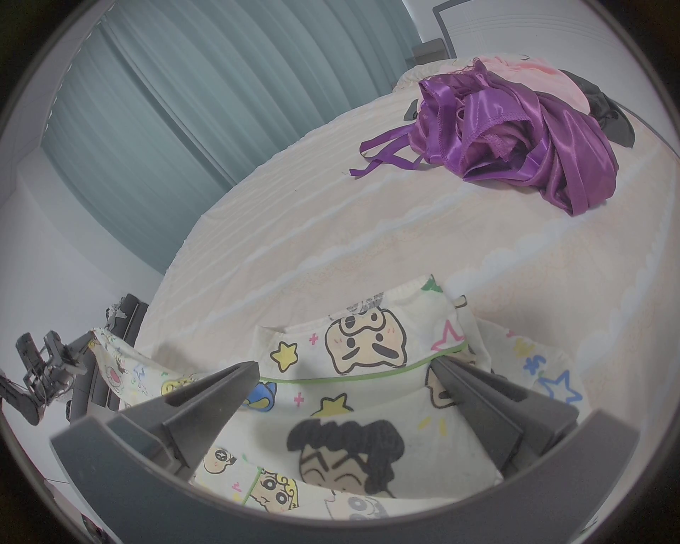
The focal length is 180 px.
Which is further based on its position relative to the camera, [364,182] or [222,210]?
[222,210]

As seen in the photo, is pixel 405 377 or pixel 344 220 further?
pixel 344 220

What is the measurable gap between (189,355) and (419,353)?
0.941 feet

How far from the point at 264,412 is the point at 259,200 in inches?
17.96

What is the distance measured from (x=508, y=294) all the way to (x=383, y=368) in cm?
8.6

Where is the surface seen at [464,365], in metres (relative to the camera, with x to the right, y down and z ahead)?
(0.057, 0.042, 0.068)

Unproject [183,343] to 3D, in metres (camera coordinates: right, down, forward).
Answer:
(-0.250, 0.113, 0.228)

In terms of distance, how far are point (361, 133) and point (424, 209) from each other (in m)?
0.374

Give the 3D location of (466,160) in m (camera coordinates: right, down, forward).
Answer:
(0.111, -0.098, 0.125)

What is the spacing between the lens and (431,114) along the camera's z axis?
16.4 centimetres

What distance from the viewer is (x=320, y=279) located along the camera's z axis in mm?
160

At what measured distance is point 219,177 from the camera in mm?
1147

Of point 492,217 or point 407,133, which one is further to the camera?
point 407,133

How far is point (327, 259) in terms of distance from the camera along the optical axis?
0.172 meters

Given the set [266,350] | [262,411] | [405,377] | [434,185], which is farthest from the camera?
[434,185]

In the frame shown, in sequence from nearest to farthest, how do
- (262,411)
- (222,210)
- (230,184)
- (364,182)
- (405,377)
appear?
(405,377) < (262,411) < (364,182) < (222,210) < (230,184)

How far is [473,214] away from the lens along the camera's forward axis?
0.122 m

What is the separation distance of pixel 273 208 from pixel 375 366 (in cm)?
32.9

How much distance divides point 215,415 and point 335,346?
0.267ft

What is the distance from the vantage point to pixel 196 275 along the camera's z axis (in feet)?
1.206

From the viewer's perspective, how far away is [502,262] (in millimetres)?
94

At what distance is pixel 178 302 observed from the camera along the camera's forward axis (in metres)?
0.345

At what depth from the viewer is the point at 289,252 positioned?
0.211 m
